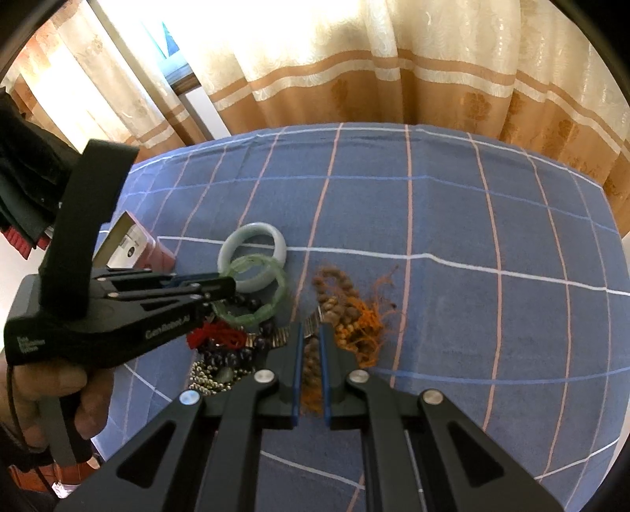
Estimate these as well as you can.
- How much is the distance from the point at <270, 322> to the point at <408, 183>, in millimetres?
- Roughly 186 mm.
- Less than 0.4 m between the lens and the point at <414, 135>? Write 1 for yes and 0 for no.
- 1
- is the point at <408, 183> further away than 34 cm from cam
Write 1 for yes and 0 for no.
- 0
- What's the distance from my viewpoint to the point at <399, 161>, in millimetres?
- Roughly 232 mm.
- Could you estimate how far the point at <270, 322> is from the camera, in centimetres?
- Roughly 19.1 cm.
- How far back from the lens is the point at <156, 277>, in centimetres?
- Roughly 16.1 cm.
